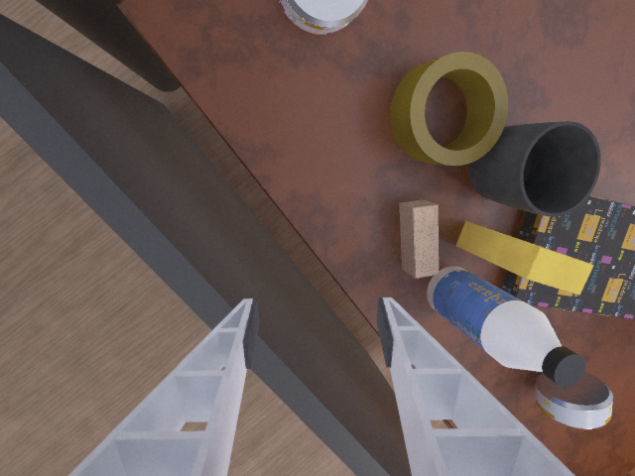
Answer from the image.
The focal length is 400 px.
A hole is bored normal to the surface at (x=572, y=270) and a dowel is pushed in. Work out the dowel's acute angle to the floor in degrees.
90 deg
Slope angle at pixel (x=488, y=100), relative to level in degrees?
90 deg
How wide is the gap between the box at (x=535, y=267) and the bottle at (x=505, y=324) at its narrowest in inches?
1 in
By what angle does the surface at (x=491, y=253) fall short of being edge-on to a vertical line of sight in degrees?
0 deg
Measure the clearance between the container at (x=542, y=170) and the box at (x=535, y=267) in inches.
1 in
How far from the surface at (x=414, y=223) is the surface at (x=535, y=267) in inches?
5 in
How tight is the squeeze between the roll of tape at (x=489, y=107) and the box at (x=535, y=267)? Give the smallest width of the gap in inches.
3 in
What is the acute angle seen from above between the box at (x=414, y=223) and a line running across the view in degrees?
84 deg
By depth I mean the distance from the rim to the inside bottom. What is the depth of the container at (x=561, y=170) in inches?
3 in
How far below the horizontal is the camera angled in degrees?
71 deg
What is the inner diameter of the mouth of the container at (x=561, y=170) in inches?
3 in
